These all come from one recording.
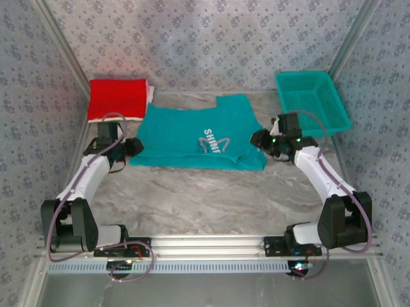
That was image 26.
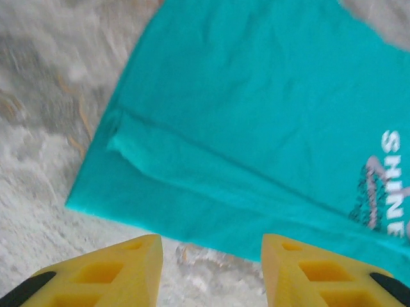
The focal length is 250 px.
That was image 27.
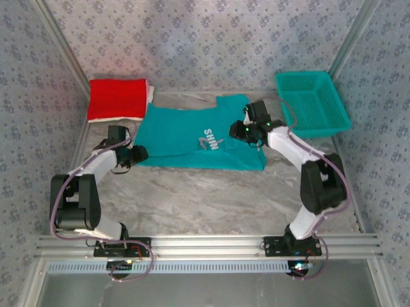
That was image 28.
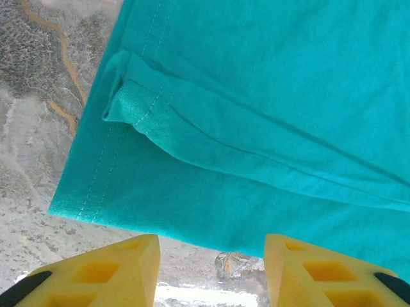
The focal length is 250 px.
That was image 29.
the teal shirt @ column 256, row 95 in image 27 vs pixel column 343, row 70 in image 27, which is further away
pixel column 343, row 70 in image 27
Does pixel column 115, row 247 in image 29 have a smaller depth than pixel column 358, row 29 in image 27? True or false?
true
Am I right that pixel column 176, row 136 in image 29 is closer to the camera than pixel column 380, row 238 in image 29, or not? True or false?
true
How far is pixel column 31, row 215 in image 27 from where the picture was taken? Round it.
7 inches
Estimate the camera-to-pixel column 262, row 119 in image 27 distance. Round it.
10 inches
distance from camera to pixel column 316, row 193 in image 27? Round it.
11 inches
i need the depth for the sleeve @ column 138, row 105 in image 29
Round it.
4 inches
